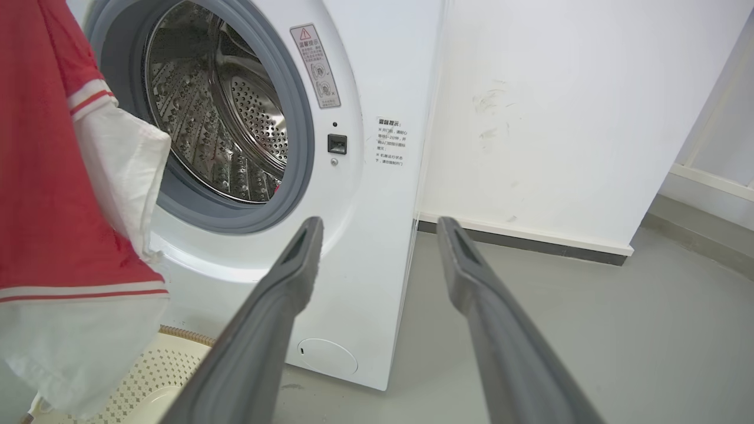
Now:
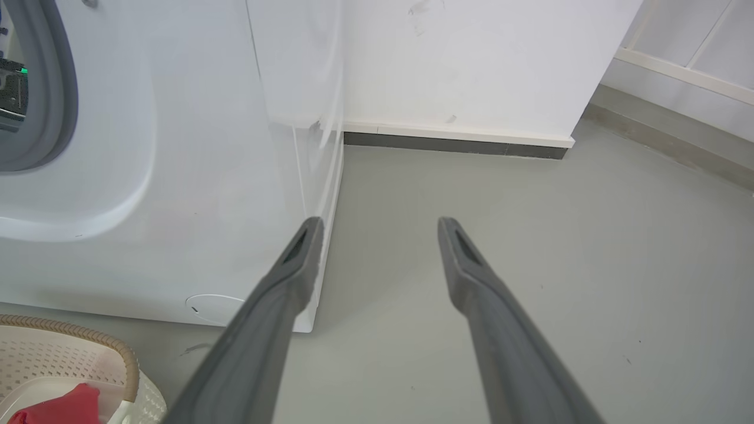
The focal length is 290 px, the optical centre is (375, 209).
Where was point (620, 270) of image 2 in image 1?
[683, 382]
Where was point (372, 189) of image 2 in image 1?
[438, 273]
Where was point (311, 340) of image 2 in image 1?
[381, 399]
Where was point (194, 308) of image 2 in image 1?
[302, 350]
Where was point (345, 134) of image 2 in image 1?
[419, 222]
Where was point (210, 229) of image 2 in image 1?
[348, 289]
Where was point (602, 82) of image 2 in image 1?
[662, 194]
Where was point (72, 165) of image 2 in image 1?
[274, 236]
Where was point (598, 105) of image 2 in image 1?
[658, 215]
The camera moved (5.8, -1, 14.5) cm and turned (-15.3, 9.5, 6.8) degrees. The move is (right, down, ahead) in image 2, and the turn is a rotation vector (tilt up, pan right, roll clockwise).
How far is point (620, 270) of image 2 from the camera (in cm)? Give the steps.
In image 1: (683, 382)
Lens distortion: too large to triangulate
Estimated depth ≈ 61.4 cm
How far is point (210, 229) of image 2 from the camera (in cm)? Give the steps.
In image 1: (348, 289)
Lens distortion: small
Without the rotation = (348, 289) rotated by (15.3, -9.5, -6.8) degrees = (305, 216)
Parallax in x = 305 − 210 = 95 px
Pixels from centre = 305 − 375 = -70 px
Depth = (focal length × move right − pixels from centre × move ahead) / parallax = (290 × 5.8 − (-70) × 14.5) / 95 = (1682 − (-1015)) / 95 = 2697 / 95 = 28.4 cm
